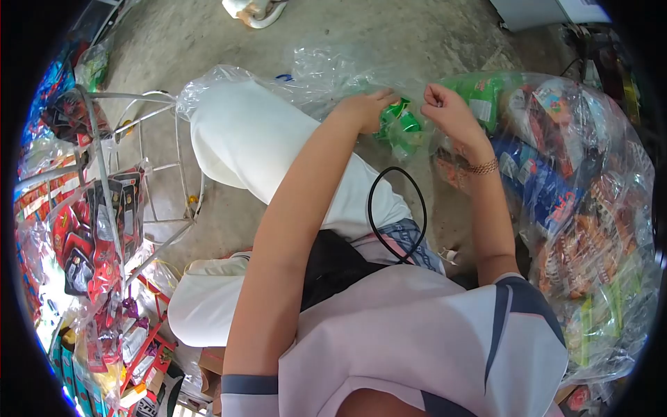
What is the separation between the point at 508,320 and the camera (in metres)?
0.115

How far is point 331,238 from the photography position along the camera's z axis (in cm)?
35.5

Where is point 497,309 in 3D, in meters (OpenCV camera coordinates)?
(0.126, 0.079, 0.128)

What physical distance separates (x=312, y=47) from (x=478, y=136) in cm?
62.8

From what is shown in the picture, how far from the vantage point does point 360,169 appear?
1.148 ft

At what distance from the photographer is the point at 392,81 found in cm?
36.1

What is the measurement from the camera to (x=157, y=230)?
755 mm

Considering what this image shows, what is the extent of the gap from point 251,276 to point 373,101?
0.327 m

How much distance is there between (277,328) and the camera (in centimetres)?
17.0

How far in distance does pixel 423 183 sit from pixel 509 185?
42.1cm

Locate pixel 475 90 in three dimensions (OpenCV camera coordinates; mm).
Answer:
(329, -305, 391)

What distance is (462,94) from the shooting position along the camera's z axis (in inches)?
17.21

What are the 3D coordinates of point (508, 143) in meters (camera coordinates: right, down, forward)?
(0.354, -0.148, 0.337)

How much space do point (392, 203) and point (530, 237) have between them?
320mm

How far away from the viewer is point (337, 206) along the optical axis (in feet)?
1.073

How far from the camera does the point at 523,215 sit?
314mm
